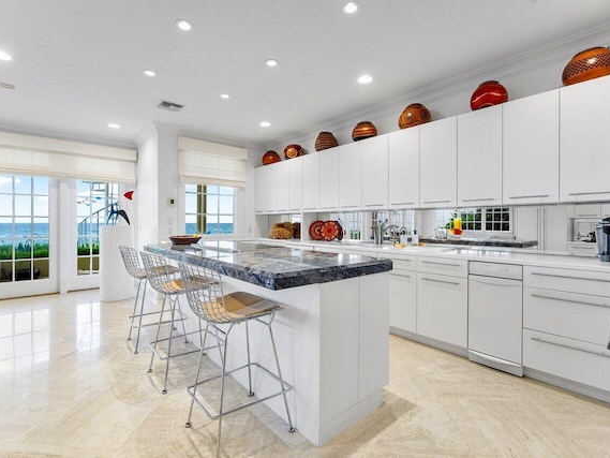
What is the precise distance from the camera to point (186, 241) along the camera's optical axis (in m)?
3.26

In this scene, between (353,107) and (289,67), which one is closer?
(289,67)

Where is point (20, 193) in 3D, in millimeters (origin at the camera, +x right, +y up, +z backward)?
(-4311, 539, -4915)

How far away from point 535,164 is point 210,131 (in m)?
4.28

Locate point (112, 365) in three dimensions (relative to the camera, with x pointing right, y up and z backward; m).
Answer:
(-1.56, -1.10, -2.62)

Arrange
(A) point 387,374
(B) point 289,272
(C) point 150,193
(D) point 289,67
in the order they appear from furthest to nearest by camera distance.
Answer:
(C) point 150,193, (D) point 289,67, (A) point 387,374, (B) point 289,272

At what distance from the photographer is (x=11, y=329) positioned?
3427 millimetres

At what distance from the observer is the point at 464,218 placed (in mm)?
3401

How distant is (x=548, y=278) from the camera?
2247 mm

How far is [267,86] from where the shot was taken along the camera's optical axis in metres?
3.49

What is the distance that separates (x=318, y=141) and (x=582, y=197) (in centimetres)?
306

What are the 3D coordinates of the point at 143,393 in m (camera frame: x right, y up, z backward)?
(-1.09, -1.11, -2.18)

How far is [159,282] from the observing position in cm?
266

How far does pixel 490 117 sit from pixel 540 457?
2466mm

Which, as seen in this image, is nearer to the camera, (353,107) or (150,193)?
(353,107)

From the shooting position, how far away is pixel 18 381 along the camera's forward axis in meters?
2.34

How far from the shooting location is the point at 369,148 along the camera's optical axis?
12.7ft

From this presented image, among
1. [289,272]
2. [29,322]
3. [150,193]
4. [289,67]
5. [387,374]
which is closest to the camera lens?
[289,272]

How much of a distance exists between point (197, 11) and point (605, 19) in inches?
114

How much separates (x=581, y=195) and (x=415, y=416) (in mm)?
1972

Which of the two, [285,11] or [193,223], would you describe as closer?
[285,11]

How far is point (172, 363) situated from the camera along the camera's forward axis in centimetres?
267

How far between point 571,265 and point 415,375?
1312 mm
